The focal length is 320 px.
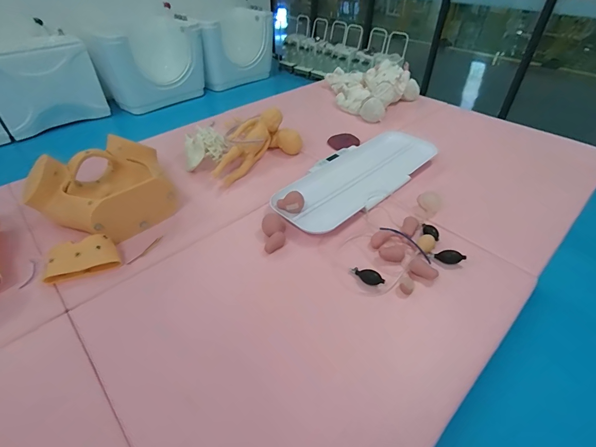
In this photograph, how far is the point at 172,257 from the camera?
968 mm

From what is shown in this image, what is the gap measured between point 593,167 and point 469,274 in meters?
0.939

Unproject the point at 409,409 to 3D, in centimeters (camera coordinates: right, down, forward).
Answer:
(23.1, 38.7, 67.4)

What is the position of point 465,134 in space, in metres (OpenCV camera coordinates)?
(0.817, -0.432, 1.578)

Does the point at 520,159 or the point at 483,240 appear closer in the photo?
the point at 483,240

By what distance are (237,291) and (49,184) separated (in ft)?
2.257

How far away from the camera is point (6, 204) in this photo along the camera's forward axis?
103.6cm

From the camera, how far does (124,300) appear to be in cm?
86.8

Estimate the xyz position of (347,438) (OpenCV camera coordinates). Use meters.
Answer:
(0.103, 0.449, 0.677)

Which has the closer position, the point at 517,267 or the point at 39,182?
the point at 517,267

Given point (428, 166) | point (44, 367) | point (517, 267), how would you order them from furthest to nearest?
point (428, 166) > point (517, 267) > point (44, 367)

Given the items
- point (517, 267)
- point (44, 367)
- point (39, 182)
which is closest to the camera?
point (44, 367)

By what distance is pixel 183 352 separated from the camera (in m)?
0.847

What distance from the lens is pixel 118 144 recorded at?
1.138 m

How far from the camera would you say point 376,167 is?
4.133 ft

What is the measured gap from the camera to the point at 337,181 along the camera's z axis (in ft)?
3.858

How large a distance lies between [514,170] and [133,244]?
1485mm

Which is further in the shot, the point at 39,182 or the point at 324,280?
the point at 39,182

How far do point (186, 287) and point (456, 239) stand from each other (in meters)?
0.822

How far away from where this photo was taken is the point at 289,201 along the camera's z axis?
1.047 meters

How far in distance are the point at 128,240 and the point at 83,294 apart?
0.199 m

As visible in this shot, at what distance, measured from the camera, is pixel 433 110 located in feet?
5.697

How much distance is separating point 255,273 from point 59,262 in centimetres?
52.6
